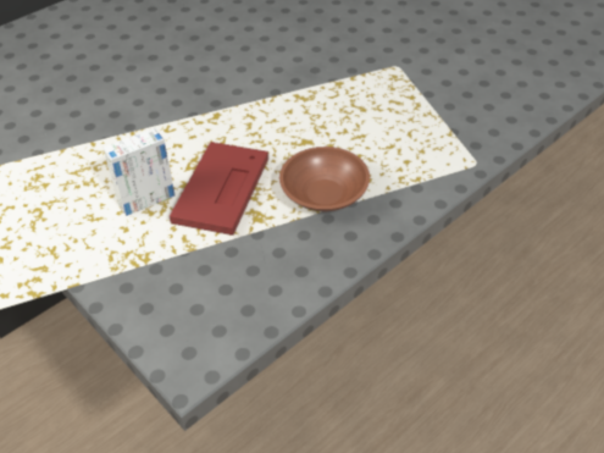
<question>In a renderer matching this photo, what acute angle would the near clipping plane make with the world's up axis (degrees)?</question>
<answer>47 deg</answer>
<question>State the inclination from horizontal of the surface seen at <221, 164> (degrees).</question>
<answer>0 deg</answer>
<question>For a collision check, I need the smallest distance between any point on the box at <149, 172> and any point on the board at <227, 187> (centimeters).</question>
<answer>1.2 cm</answer>
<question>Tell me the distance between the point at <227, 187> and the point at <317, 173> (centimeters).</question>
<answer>11.1 cm</answer>
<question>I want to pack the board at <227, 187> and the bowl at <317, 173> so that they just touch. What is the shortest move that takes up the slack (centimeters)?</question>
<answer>3.4 cm</answer>
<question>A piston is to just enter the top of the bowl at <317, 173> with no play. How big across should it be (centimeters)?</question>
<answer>9.8 cm</answer>
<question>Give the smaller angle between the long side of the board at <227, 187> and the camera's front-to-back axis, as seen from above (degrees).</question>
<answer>17 deg</answer>
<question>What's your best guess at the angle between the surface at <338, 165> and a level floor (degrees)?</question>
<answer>40 deg</answer>
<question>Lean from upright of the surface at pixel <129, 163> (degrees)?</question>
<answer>0 deg</answer>
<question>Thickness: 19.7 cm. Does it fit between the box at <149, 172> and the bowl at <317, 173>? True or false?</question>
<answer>false</answer>
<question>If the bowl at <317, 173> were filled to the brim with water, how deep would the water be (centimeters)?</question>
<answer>2.6 cm</answer>
